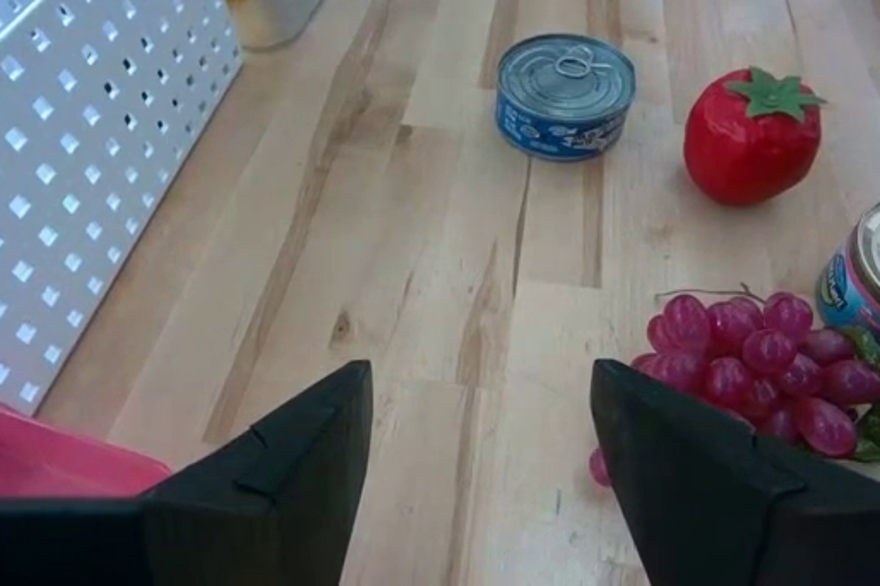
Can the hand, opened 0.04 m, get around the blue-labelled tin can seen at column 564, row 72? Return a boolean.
false
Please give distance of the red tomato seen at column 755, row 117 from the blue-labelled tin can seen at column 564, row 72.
roughly 0.107 m
